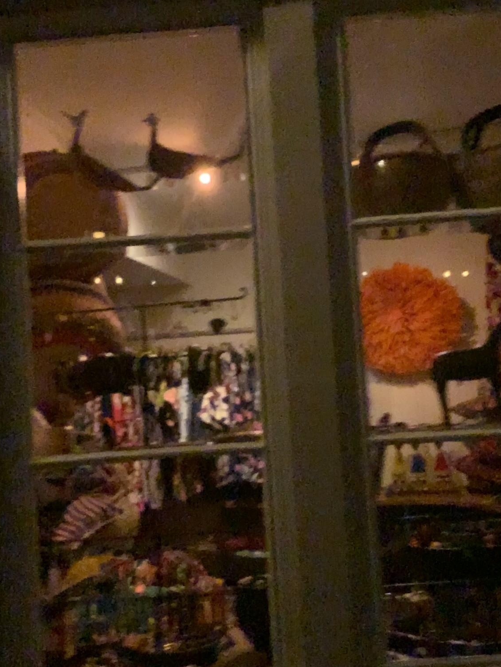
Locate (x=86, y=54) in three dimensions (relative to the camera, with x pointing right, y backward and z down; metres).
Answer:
(-0.51, -2.26, -0.87)

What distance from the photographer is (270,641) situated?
1627mm

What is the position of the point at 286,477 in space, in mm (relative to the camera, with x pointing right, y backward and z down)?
(76, -1490, 301)

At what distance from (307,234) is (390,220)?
21cm

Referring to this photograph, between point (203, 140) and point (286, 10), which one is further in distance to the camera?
point (203, 140)

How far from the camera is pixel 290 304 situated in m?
1.51

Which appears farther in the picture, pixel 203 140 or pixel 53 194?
pixel 203 140

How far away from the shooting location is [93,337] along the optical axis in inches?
90.1

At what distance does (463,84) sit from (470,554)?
1626 millimetres

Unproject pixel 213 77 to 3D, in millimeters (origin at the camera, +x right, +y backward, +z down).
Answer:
(-130, -2535, -900)

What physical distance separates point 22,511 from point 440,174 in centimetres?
119

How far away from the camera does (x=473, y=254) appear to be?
12.8 feet

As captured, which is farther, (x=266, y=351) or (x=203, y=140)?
(x=203, y=140)

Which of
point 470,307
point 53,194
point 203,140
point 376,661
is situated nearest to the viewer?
point 376,661

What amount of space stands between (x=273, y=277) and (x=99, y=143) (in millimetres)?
1775

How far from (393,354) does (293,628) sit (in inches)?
120

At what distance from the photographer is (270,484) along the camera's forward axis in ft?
4.93

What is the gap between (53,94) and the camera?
253 cm

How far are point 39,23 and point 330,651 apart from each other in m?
1.49

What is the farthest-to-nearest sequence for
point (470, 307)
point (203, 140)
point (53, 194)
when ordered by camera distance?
point (470, 307) > point (203, 140) > point (53, 194)

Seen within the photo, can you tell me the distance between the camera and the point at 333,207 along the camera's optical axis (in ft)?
5.02

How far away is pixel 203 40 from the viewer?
229cm

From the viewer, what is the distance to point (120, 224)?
8.90ft
